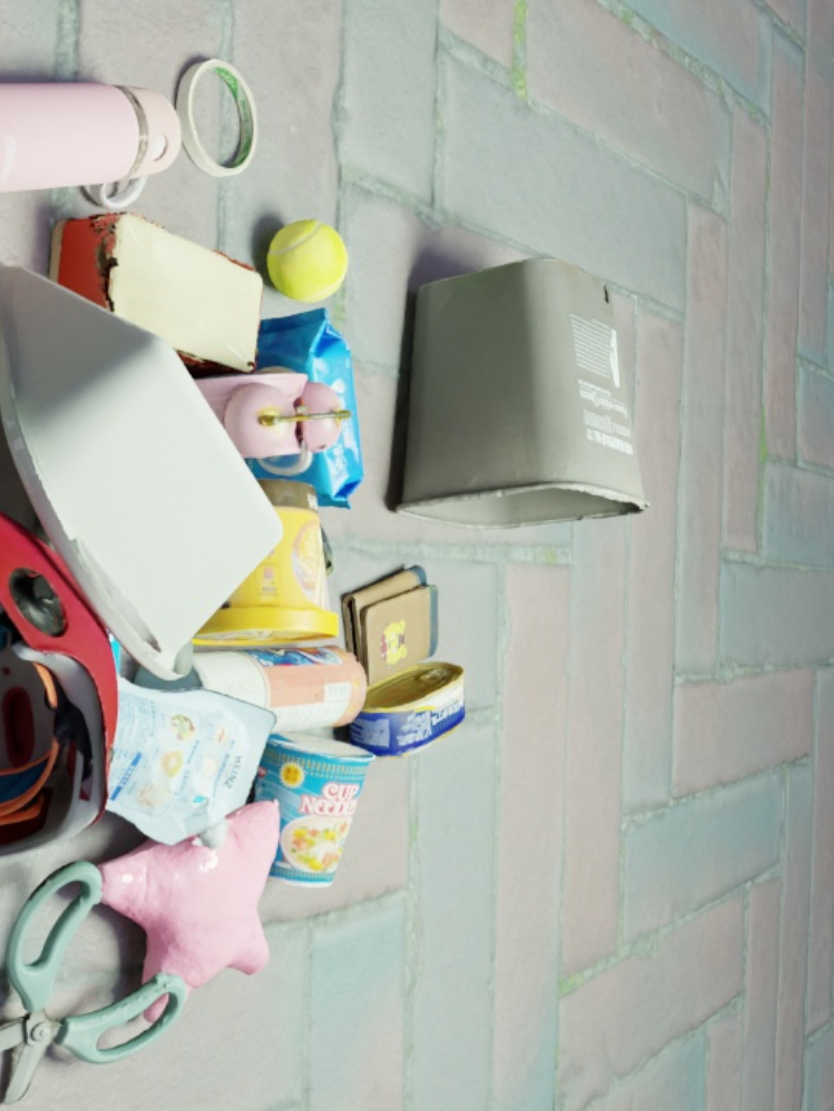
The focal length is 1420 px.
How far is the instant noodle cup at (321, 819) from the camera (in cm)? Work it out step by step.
Edge pixels: (324, 737), (277, 879)
Real span across the line of sight ≈ 12.1 cm
Span in pixels = sqrt((324 - 277)^2 + (879 - 737)^2) = 150 px
Distance from the camera = focal length * real span / span in pixels = 1420 * 12.1 / 150 = 114.5 cm
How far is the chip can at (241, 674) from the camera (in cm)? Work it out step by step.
Edge pixels: (135, 683), (365, 675)
Real span across the line of sight ≈ 17.9 cm
Span in pixels = sqrt((365 - 135)^2 + (683 - 675)^2) = 230 px
Distance from the camera = focal length * real span / span in pixels = 1420 * 17.9 / 230 = 110.5 cm
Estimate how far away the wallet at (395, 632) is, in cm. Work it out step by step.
Edge pixels: (344, 640), (438, 597)
Real span across the line of sight ≈ 9.4 cm
Span in pixels = sqrt((438 - 344)^2 + (640 - 597)^2) = 103 px
Distance from the camera = focal length * real span / span in pixels = 1420 * 9.4 / 103 = 129.6 cm
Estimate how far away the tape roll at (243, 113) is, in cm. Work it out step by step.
Edge pixels: (207, 58), (229, 177)
Real span across the line of sight ≈ 9.3 cm
Span in pixels = sqrt((229 - 207)^2 + (177 - 58)^2) = 121 px
Distance from the camera = focal length * real span / span in pixels = 1420 * 9.3 / 121 = 109.1 cm
